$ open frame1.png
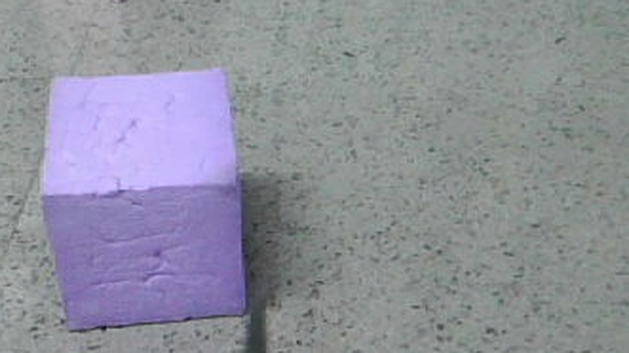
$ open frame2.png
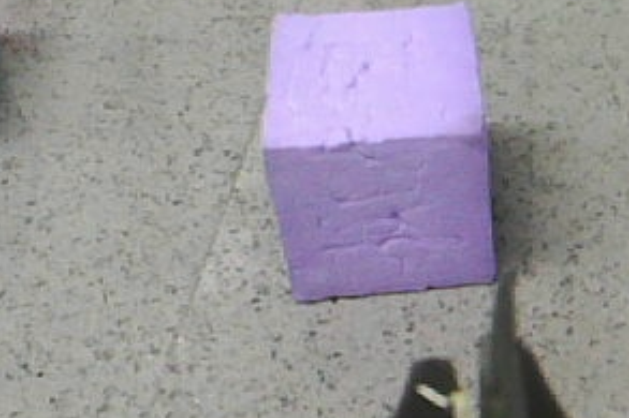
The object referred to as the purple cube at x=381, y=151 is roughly 81 millimetres long.
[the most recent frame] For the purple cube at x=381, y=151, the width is 57 millimetres.
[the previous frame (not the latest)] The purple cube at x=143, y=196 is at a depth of 271 millimetres.
